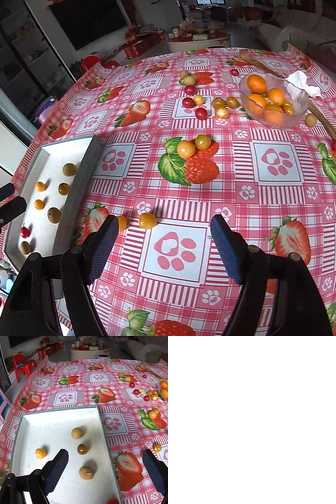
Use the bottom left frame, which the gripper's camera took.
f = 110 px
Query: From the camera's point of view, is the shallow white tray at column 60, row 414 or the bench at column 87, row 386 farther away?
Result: the bench
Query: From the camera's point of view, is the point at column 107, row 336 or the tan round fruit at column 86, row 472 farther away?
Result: the point at column 107, row 336
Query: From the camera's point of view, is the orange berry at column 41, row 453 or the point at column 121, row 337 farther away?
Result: the point at column 121, row 337
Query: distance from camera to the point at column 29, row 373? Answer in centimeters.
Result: 161.9 cm
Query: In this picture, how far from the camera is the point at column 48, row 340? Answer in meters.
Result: 2.729 m
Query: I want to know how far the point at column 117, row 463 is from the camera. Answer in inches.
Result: 7.7 in
